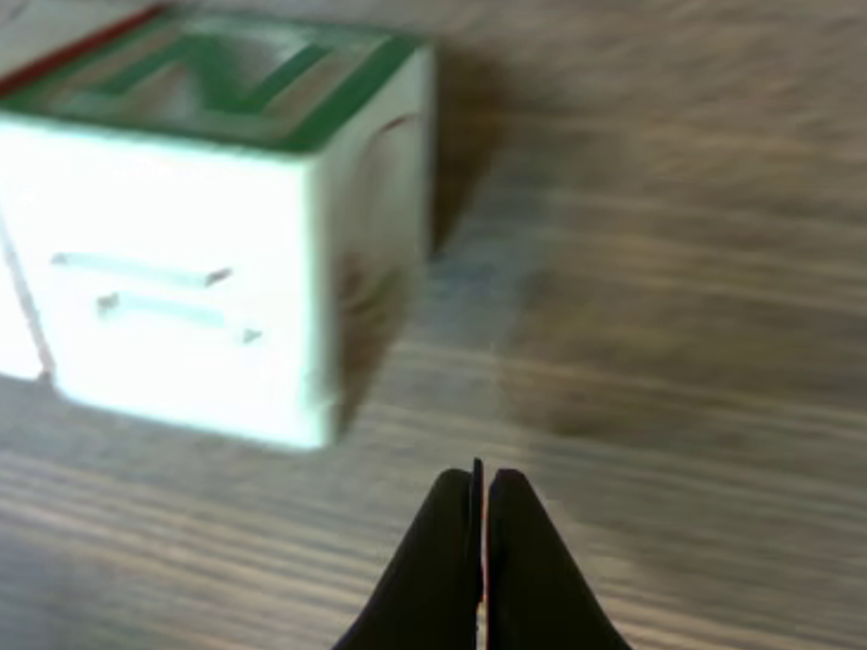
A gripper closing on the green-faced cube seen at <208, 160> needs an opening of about 3.9cm.
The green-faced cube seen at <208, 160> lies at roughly 5.7cm from the camera.
